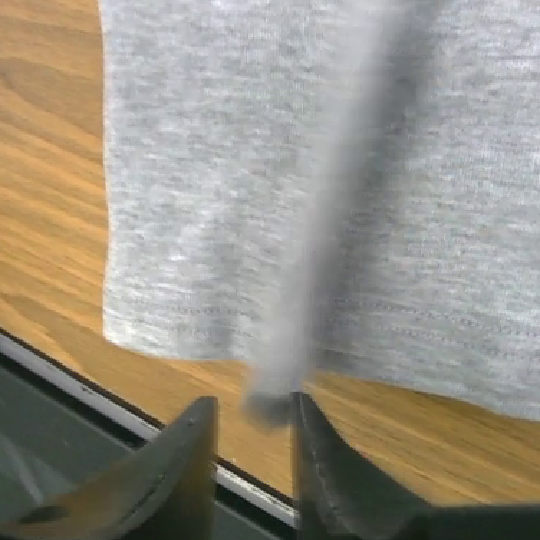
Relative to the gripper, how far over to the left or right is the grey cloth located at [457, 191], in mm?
Roughly 54 millimetres to the right.

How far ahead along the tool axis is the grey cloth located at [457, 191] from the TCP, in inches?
1.7 inches from the fingertips.

